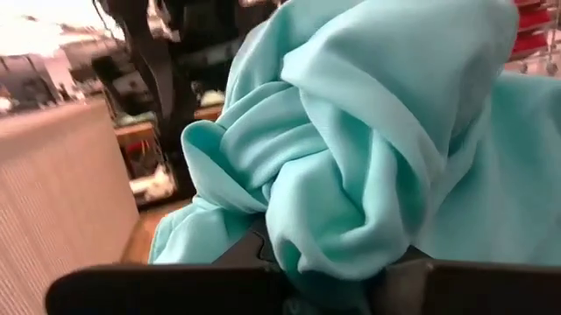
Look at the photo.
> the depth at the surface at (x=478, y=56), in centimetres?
Maybe 8.0 centimetres.
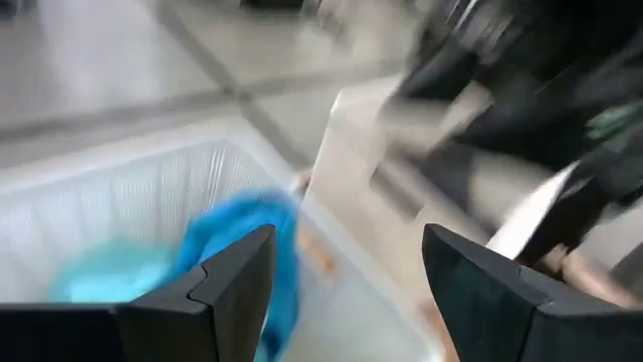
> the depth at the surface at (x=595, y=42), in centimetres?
Maybe 18.1 centimetres.
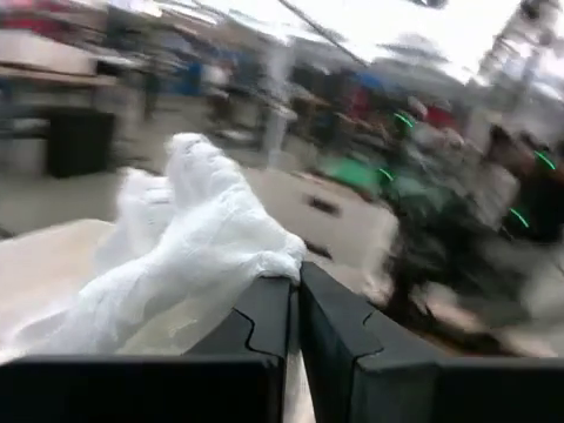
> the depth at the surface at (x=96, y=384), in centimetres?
Maybe 3.3 centimetres.
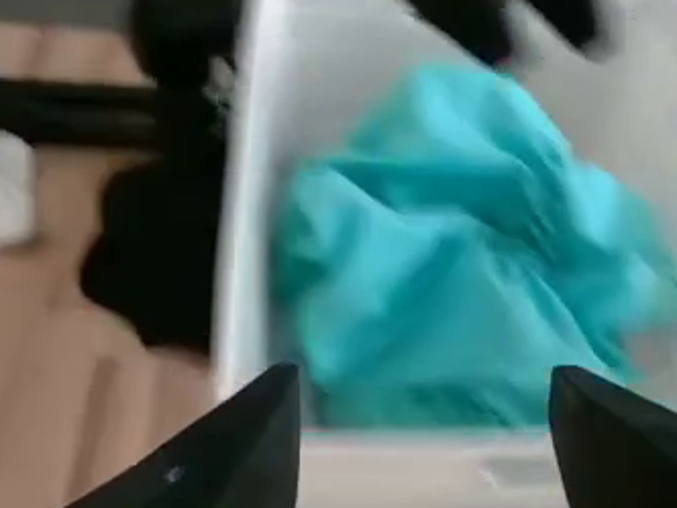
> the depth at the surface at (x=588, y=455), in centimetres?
Maybe 8.9 centimetres.
